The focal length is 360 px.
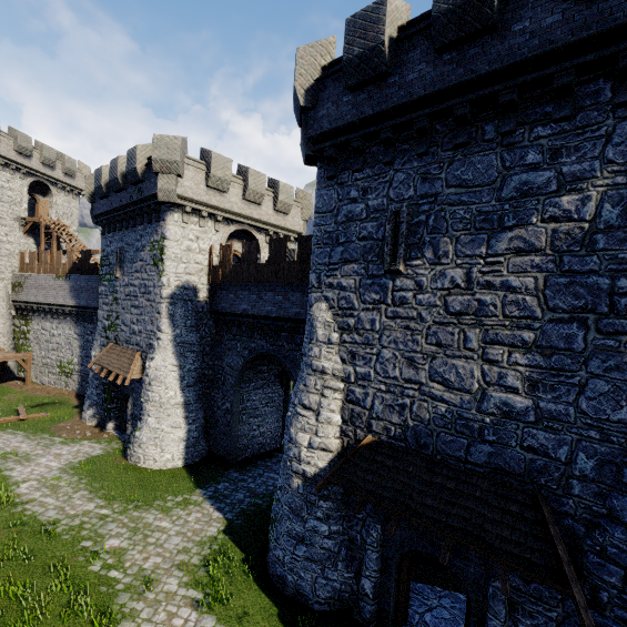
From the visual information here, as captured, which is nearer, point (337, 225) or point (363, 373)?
point (363, 373)

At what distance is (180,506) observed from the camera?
14938 mm

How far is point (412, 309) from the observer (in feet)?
31.7

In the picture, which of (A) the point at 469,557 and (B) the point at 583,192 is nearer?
(B) the point at 583,192

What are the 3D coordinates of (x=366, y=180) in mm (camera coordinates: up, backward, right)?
(3943, -10758, 1574)

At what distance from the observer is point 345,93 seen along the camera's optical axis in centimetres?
1079

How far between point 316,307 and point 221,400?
11658mm

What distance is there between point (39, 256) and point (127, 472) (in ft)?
88.9

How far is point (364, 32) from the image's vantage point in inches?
386

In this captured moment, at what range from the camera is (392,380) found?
391 inches

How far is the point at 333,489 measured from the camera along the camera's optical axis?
35.4ft

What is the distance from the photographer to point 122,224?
73.5 ft

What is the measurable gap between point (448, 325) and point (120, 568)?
12791mm

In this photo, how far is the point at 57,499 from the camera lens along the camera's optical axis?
14.7m

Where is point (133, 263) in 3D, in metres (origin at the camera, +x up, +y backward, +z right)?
(2.97, -21.20, -10.81)

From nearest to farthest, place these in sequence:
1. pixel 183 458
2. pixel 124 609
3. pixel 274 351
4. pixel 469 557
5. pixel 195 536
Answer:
pixel 469 557 → pixel 124 609 → pixel 195 536 → pixel 274 351 → pixel 183 458

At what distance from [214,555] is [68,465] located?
10829mm

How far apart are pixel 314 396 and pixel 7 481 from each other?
51.9 ft

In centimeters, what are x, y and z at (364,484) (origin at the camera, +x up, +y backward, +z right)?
(-462, -945, 137)

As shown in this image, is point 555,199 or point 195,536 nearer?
point 555,199

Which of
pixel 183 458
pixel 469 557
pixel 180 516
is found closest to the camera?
pixel 469 557

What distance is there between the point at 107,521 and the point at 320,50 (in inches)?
732

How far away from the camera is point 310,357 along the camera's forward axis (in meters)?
11.6
